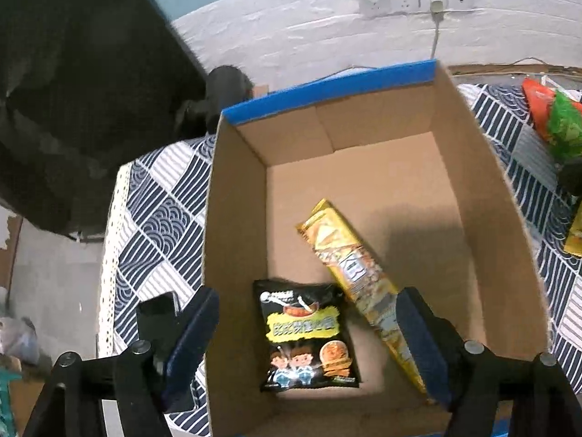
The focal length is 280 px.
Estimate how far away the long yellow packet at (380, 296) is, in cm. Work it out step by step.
True size ~ 4.0 cm
Endpoints: (359, 313), (396, 285)
Size in pixels = sqrt((396 - 359)**2 + (313 - 285)**2) = 46 px
Depth = focal length * true size / size in pixels = 280 * 4.0 / 46 = 24.3 cm
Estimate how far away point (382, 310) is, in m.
0.23
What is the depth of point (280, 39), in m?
0.70
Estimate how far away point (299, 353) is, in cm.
22.9
